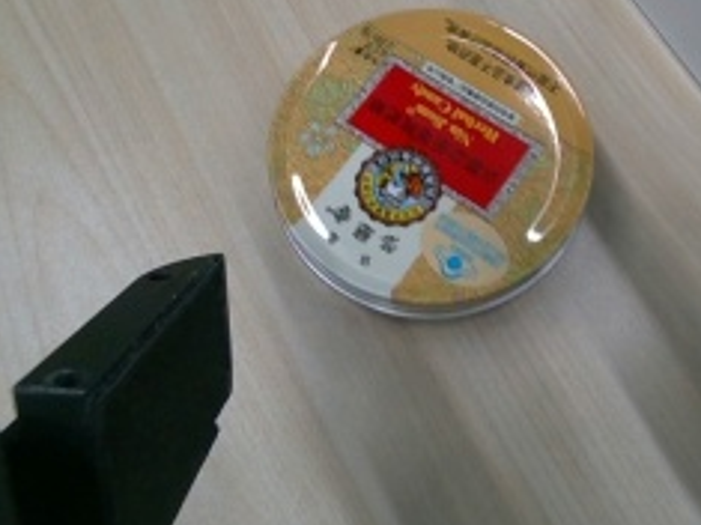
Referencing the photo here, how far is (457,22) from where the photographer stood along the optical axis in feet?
0.480

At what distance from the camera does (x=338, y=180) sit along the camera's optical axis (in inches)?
5.44

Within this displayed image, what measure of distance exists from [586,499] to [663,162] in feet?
0.273

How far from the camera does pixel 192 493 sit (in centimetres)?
14.6

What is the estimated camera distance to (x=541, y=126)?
137 millimetres

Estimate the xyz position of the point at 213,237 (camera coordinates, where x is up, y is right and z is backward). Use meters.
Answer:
(0.006, -0.033, -0.162)

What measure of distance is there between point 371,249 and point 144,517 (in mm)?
73

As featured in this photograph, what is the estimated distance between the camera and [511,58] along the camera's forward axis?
5.61 inches

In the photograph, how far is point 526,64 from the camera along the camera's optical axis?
0.142 metres

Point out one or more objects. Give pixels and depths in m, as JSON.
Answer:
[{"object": "tin", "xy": [431, 159], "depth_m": 0.138}]

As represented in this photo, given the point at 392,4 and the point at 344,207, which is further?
the point at 392,4

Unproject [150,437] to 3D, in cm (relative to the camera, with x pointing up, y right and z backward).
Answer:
(-1.9, -2.2, -7.4)

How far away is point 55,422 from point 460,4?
151 millimetres

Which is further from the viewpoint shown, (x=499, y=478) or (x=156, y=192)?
(x=156, y=192)

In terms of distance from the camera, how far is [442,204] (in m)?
0.134

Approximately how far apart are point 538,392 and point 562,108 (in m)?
0.063

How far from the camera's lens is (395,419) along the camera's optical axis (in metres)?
0.146

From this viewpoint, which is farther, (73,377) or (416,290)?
(416,290)
